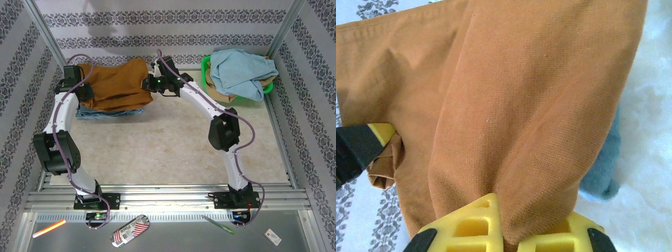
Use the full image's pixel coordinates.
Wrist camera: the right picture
The spot at column 347, row 187 vs the pale bench @ column 651, row 131: how much deeper into the scene is the first? Answer: Behind the pale bench @ column 651, row 131, at a greater camera distance, sits the spot at column 347, row 187, by 26.6 centimetres.
Camera-to-spot at column 478, row 189 range? Answer: The camera sees the spot at column 478, row 189 at a depth of 10.6 centimetres.
depth of the spot at column 378, row 203 Answer: The photo places the spot at column 378, row 203 at a depth of 55.2 centimetres.
